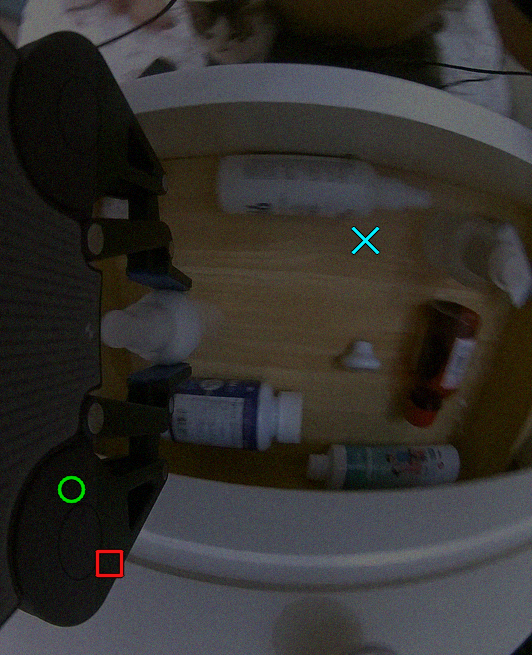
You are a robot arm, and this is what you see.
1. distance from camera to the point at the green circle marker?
4.4 cm
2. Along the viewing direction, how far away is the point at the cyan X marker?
24.1 cm
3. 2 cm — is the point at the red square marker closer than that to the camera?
nope
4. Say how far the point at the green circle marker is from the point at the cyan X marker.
25.9 cm
